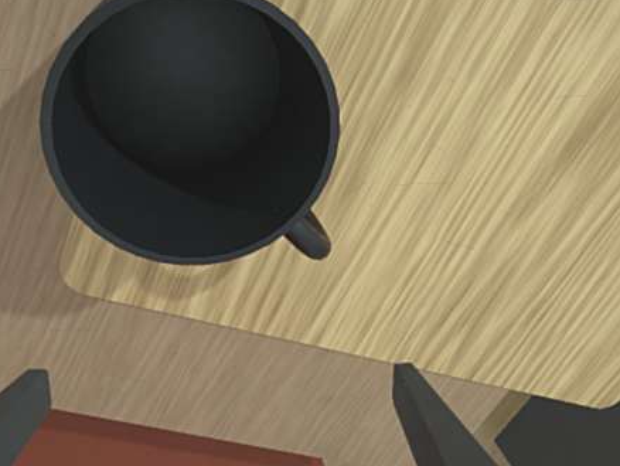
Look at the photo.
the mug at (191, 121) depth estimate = 22.3 cm.
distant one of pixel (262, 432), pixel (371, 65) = Pixel (262, 432).
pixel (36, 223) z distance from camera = 23.4 cm.
